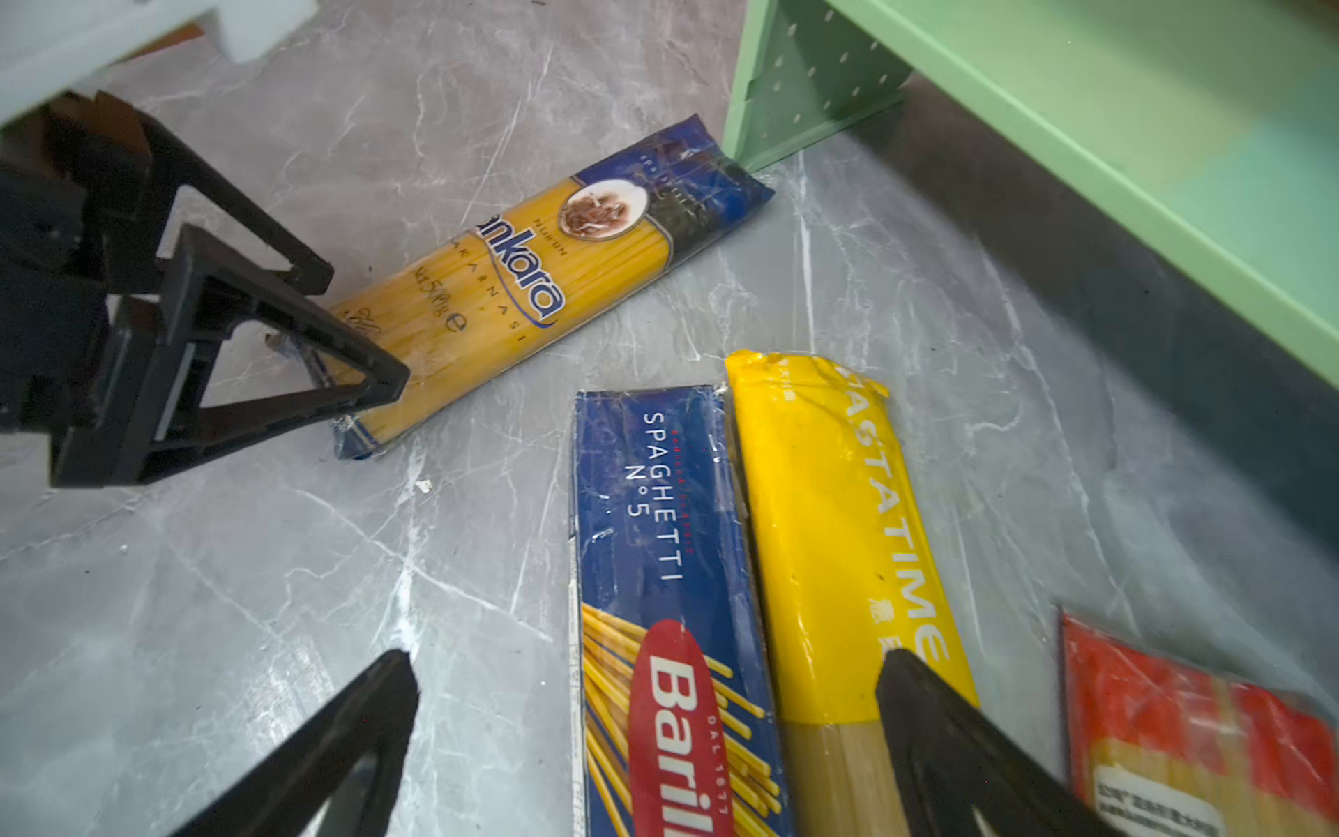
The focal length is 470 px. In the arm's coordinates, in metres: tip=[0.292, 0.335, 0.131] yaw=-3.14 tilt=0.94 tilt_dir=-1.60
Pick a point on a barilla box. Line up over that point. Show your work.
Barilla box: pixel (676, 719)
Where the gripper would land: (636, 668)
Offset right in the picture ≈ 0.014 m
Offset up in the picture ≈ -0.015 m
Picture right, in the arm's axes = (cos(yaw), sin(yaw)) = (cos(-3.14), sin(-3.14)) = (-1.000, -0.002)
Picture up, in the arm's axes = (-sin(yaw), cos(yaw)) = (0.002, -1.000)
Move = offset right × picture right + offset up × picture up = 0.014 × (-1.000, -0.002) + (-0.015) × (0.002, -1.000) = (-0.014, 0.015) m
New position = tip + move = (0.292, 0.335) + (-0.014, 0.015) = (0.278, 0.350) m
Distance to move = √((-0.014)² + 0.015²) = 0.021 m
Lined up before moving (within 0.02 m)? 0.021 ≥ 0.02, so no
